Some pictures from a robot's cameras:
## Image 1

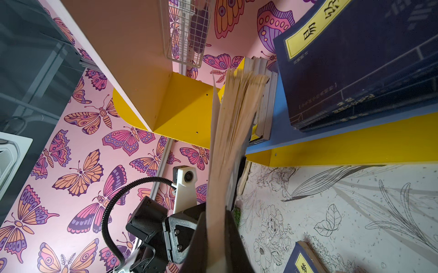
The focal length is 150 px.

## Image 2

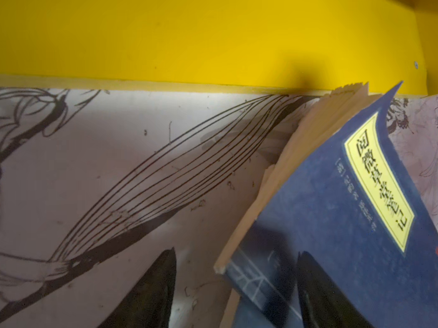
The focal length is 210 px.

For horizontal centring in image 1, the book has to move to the left.
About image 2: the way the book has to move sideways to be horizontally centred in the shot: left.
